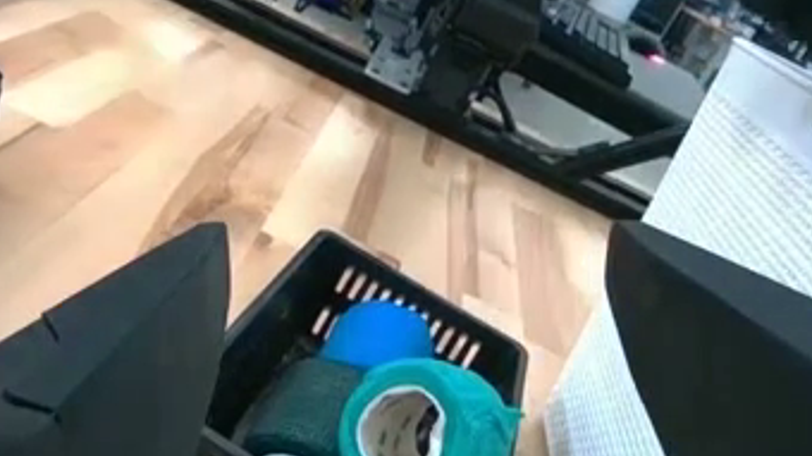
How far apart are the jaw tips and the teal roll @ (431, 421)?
174 millimeters

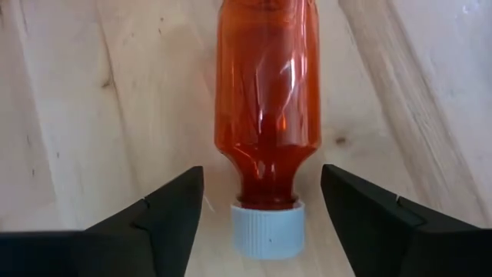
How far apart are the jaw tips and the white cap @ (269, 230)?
25 millimeters

